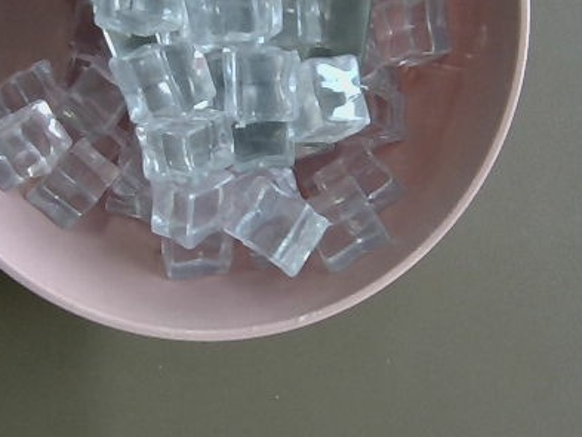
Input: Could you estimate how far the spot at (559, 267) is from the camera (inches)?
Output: 13.2 in
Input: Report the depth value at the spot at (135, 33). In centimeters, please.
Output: 21.2 cm
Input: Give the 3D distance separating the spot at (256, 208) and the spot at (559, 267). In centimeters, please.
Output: 18.0 cm
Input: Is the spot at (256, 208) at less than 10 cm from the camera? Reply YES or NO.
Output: NO
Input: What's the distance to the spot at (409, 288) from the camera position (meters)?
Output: 0.329 m
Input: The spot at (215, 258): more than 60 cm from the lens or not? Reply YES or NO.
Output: NO
